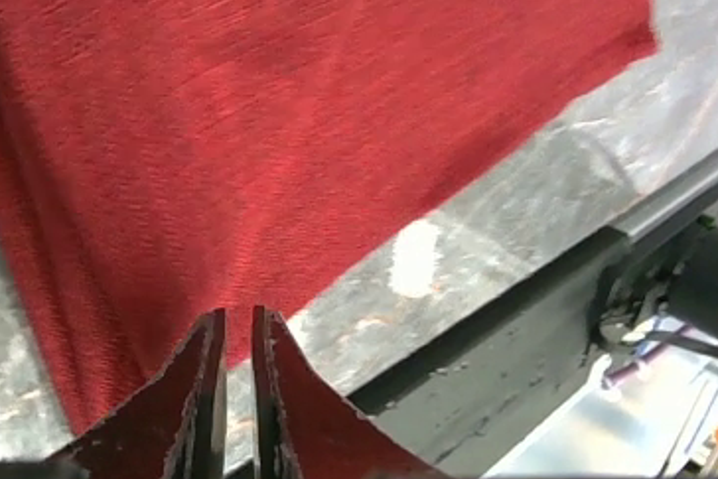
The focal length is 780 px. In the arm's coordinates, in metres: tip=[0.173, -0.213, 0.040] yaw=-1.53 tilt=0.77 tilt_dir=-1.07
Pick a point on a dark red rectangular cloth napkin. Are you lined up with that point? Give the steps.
Dark red rectangular cloth napkin: pixel (241, 2)
Where the gripper would land if lowered straight down: (148, 263)
Gap right in the image: about 0.029 m
Gap up in the image: about 0.051 m
Image right, in the arm's axes = (cos(yaw), sin(yaw)) = (cos(-1.53), sin(-1.53)) = (0.041, -0.999)
Image up, in the arm's axes = (-sin(yaw), cos(yaw)) = (0.999, 0.041)
Move = gap right * image right + gap up * image up = 0.029 * (0.041, -0.999) + 0.051 * (0.999, 0.041) = (0.052, -0.027) m
Goal = tip + move = (0.173, -0.213) + (0.052, -0.027) = (0.225, -0.240) m
Length of the move = sqrt(0.052^2 + (-0.027)^2) = 0.059 m
Lined up (within 0.02 m)? 0.059 >= 0.02, so no
